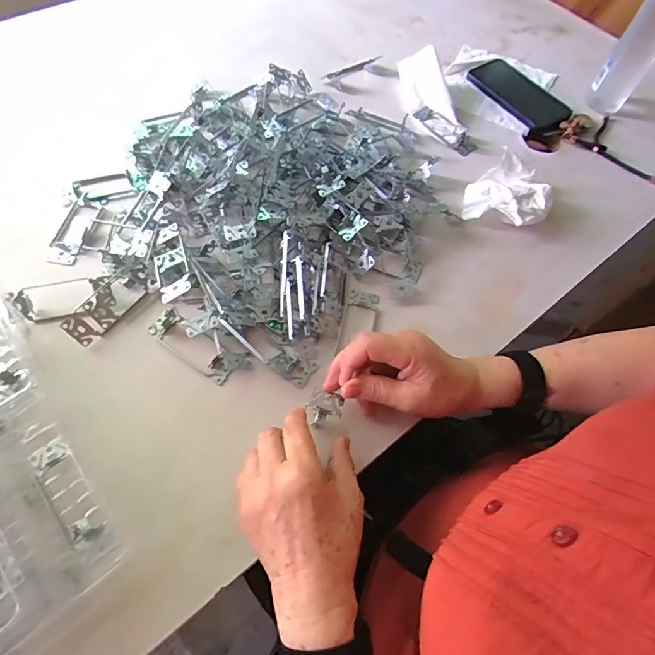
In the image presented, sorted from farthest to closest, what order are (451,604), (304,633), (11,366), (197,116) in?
(197,116) > (11,366) > (304,633) > (451,604)

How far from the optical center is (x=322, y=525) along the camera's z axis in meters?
0.303

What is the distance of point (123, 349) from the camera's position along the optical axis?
44.7 cm

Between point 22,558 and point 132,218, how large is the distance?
1.202 feet

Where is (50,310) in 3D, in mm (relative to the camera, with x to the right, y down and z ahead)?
(-300, -18, 461)

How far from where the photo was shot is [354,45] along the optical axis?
74.2cm

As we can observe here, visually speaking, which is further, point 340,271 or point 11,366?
point 340,271

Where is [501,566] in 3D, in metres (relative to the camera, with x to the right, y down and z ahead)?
(0.098, 0.135, 0.239)

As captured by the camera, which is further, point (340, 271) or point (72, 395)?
point (340, 271)

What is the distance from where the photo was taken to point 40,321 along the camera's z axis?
1.487 feet

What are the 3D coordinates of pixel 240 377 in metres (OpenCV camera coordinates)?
(-0.089, 0.052, 0.438)

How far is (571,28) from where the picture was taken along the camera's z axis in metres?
0.654

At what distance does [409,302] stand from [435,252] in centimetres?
7.3

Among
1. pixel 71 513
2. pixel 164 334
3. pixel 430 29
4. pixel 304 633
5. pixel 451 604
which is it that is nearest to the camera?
pixel 451 604

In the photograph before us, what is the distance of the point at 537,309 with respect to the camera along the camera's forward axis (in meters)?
0.483

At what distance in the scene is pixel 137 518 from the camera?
1.169ft

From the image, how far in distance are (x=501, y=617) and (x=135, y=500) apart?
293mm

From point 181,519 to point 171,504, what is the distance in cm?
1.5

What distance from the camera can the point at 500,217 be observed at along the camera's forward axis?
1.714 ft

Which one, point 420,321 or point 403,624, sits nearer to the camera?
point 403,624

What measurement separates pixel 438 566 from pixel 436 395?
144 mm

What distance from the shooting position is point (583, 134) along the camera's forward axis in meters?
0.588

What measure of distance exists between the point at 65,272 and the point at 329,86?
0.455 metres
